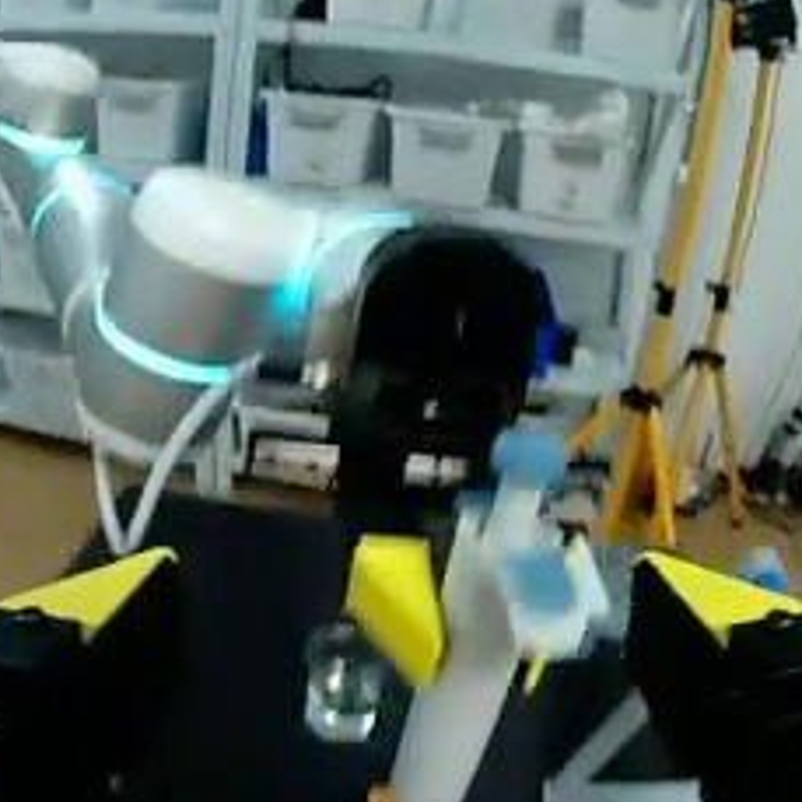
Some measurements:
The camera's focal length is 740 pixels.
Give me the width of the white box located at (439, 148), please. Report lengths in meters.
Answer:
approximately 0.24 meters
